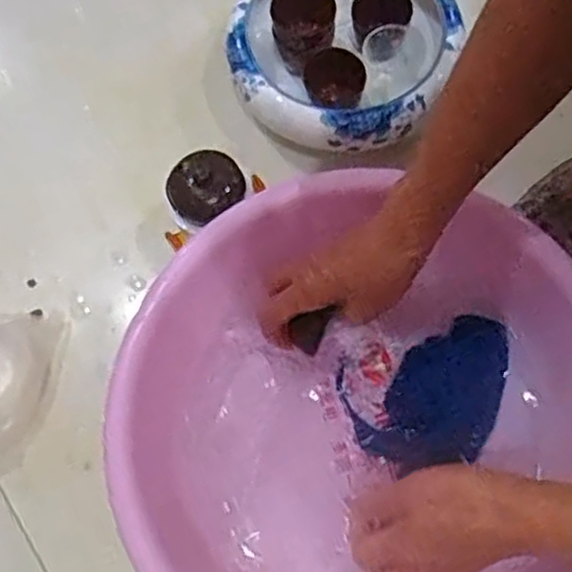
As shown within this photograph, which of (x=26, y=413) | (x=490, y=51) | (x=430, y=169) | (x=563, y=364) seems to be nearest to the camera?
(x=490, y=51)

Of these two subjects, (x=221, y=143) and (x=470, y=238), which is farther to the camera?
(x=221, y=143)

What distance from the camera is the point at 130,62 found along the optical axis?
26.18 inches

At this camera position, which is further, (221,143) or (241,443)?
(221,143)

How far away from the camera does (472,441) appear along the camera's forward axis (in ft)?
1.700

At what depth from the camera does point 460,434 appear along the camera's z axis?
0.520 metres

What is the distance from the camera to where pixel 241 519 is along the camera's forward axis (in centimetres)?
50.4

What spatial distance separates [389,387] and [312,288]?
11.7 centimetres

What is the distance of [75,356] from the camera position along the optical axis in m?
0.587

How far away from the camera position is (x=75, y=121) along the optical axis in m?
0.648

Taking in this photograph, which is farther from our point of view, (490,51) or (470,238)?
(470,238)

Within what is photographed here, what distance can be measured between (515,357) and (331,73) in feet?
0.963

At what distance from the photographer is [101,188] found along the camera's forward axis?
2.061 feet

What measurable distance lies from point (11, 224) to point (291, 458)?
1.059 ft

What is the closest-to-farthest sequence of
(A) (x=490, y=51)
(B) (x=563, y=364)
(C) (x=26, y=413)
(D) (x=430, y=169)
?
(A) (x=490, y=51)
(D) (x=430, y=169)
(B) (x=563, y=364)
(C) (x=26, y=413)

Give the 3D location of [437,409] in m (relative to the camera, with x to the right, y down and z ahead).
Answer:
(0.117, 0.095, 0.529)

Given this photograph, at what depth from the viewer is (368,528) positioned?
0.462 m

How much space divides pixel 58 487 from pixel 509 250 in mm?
396

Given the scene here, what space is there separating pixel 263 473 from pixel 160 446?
0.257ft

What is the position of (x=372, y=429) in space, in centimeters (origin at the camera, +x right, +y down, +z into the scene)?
(6.7, 10.9, 53.0)

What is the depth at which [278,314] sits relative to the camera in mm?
507

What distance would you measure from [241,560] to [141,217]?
295mm

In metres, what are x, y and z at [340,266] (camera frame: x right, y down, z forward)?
(0.037, -0.013, 0.466)
